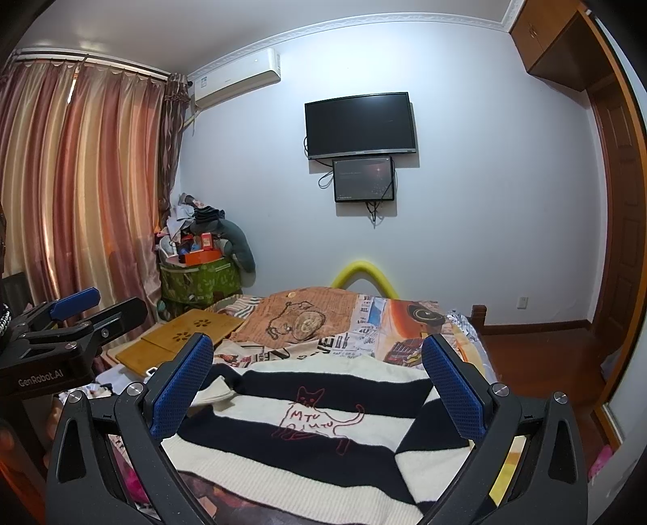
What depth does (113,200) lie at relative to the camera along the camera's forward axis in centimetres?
132.1

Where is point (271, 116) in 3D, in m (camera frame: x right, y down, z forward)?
(-0.343, -1.153, 1.628)

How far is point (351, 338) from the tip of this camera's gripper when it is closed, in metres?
0.577

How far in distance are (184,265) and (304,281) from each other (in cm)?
90.2

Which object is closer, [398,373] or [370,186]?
[398,373]

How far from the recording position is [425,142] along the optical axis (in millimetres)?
1358

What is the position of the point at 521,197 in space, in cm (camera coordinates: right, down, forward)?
(138.5, -47.7, 121.6)

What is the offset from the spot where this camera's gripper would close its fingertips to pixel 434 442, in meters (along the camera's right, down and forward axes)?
(0.175, 0.226, 0.148)

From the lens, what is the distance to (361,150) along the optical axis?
1445mm

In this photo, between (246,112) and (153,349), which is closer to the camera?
(153,349)

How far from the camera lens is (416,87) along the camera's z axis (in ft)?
4.151

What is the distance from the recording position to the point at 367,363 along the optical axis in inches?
21.24

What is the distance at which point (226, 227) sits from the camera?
174.5 centimetres

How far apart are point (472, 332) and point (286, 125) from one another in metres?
1.720

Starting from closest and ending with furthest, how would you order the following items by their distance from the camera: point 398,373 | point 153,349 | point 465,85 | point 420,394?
point 420,394 → point 398,373 → point 153,349 → point 465,85

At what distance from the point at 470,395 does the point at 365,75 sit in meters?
1.912

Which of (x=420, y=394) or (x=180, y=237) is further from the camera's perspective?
(x=180, y=237)

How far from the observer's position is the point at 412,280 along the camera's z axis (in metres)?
1.603

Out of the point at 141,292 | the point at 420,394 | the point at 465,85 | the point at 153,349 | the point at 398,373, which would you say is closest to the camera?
the point at 420,394

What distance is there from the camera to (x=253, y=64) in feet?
4.616

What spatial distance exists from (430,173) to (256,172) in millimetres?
1247

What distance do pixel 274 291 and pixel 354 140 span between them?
1268 millimetres

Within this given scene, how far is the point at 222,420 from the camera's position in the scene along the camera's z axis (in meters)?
0.355

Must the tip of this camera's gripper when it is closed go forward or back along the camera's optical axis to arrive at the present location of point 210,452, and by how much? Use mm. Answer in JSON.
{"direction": "forward", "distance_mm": 131}

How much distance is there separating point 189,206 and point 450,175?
6.626 ft

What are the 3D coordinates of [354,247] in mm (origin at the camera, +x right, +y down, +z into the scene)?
(252, -139, 1680)

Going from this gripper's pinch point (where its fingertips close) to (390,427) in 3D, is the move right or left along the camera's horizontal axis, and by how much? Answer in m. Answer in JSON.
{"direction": "right", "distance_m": 0.124}
